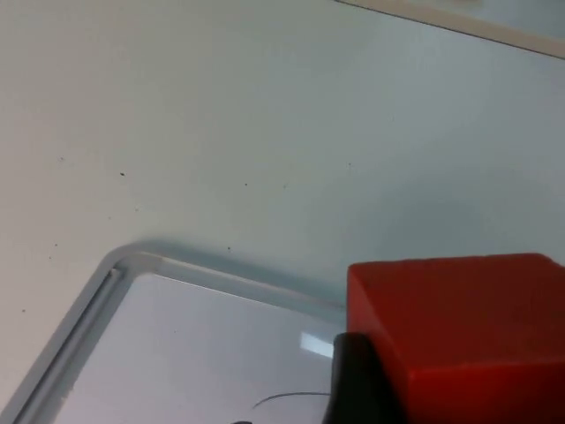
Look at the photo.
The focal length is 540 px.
When the red cube seen at [468, 336] and the point at [26, 367] are compared by distance to the camera, the closer is the red cube seen at [468, 336].
The real-world distance between the point at [324, 298] and the red cube seen at [468, 336] is approximately 175 mm.
distance from the point at [410, 274] to the point at [81, 65] is roughly 372 mm
